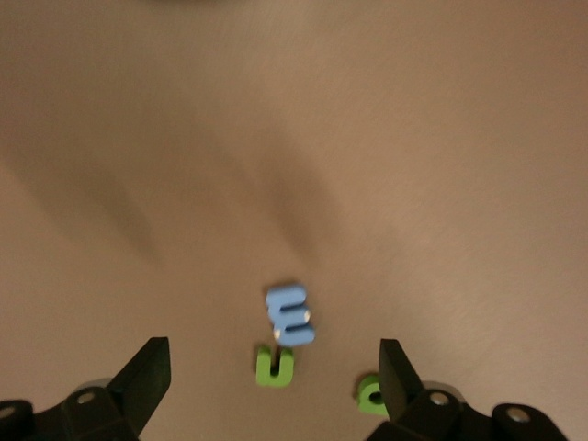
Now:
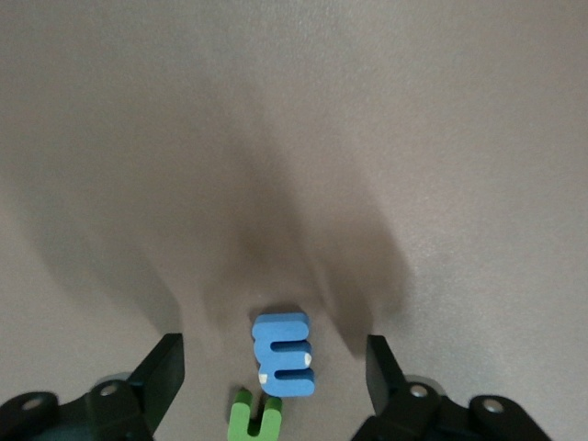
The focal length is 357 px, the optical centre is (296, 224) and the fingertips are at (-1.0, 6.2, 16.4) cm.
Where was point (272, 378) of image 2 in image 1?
[283, 334]
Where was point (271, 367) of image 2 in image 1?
[282, 326]
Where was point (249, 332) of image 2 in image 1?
[263, 302]
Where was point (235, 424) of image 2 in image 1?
[261, 371]
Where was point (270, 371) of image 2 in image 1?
[281, 328]
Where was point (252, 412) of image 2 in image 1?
[272, 361]
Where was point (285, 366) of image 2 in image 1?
[291, 324]
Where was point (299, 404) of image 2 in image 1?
[304, 350]
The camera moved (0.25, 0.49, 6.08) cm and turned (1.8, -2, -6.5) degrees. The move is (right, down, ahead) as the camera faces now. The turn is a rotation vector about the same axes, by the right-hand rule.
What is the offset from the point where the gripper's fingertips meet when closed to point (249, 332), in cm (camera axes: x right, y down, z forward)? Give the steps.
Match in image 1: (263, 302)
Lens distortion: small
With the camera's turn undone = (263, 302) rotated by (-1.8, 2, 6.5) degrees = (266, 310)
Shift in y = 310 - 332 = -22 px
Pixels from centre = 310 - 224 = 86 px
Depth = (focal length * move down - pixels from centre * move ahead) / shift = (357 * 0.49 - 86 * 6.08) / (-22) = (174.93 - 522.88) / (-22) = -347.95 / (-22) = 15.8 cm
Right of the camera = (x - centre x) * depth / focal length = (249 - 296) * 15.8 / 357 = -2.1 cm
Down from the camera = (y - centre y) * depth / focal length = (332 - 224) * 15.8 / 357 = 4.8 cm
From the fingertips = (right, down, depth) - fingertips = (-2.1, 4.8, 15.8) - (-1.0, 6.2, 16.4) = (-1.1, -1.4, -0.6) cm
Between the fingers? maybe
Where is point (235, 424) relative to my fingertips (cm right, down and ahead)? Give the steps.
Match in image 1: (261, 371)
Lens distortion: small
With the camera's turn undone = (261, 371) rotated by (-1.8, 2, 6.5) degrees = (256, 379)
Shift in y = 379 - 424 = -45 px
Pixels from centre = 379 - 224 = 155 px
Depth = (focal length * move down - pixels from centre * move ahead) / shift = (357 * 0.49 - 155 * 6.08) / (-45) = (174.93 - 942.4) / (-45) = -767.47 / (-45) = 17.1 cm
Right of the camera = (x - centre x) * depth / focal length = (235 - 296) * 17.1 / 357 = -2.9 cm
Down from the camera = (y - centre y) * depth / focal length = (424 - 224) * 17.1 / 357 = 9.6 cm
From the fingertips = (right, down, depth) - fingertips = (-2.9, 9.6, 17.1) - (-1.0, 6.2, 16.4) = (-1.9, 3.4, 0.7) cm
Between the fingers? no
